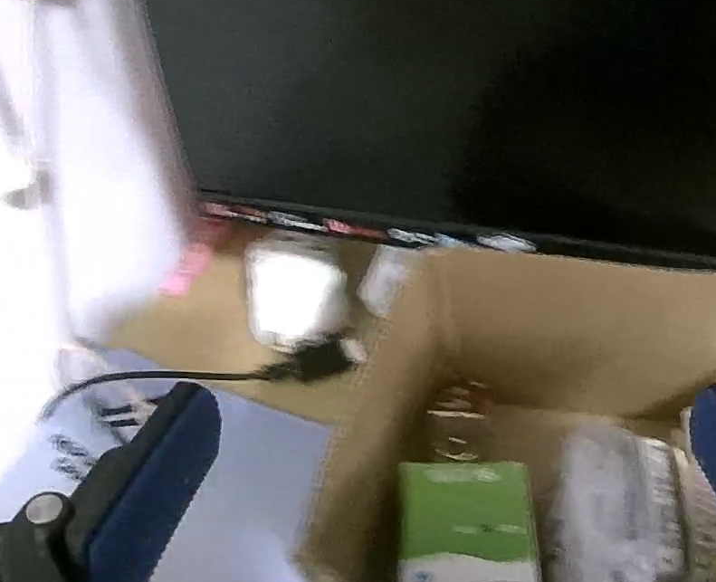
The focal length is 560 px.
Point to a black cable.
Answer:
(319, 360)

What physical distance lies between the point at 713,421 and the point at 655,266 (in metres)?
0.153

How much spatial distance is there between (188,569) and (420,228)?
0.200 meters

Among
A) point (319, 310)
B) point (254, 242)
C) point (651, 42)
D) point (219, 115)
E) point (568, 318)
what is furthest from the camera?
point (254, 242)

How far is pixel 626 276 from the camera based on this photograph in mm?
209

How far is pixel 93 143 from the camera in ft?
1.168

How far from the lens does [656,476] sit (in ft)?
0.619

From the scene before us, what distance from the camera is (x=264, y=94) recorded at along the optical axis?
23.6 cm

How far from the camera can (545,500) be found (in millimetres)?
242

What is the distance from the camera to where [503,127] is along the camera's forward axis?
8.01 inches

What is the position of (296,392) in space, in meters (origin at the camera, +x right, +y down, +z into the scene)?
(-0.036, 0.058, 0.319)

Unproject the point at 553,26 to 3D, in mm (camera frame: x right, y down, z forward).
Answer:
(65, -90, 168)

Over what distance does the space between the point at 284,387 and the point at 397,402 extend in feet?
0.388

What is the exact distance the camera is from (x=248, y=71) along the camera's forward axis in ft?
0.754

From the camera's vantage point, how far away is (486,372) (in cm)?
27.6

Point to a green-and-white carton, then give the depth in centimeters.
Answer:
[469,538], 18.3 centimeters

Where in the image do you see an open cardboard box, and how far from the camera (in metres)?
(600, 338), 0.235 metres

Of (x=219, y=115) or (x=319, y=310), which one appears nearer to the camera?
(x=219, y=115)

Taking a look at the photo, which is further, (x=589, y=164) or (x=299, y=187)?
(x=299, y=187)

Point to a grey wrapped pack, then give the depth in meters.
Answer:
(614, 519), 0.177 meters

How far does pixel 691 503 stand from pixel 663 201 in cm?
12.1
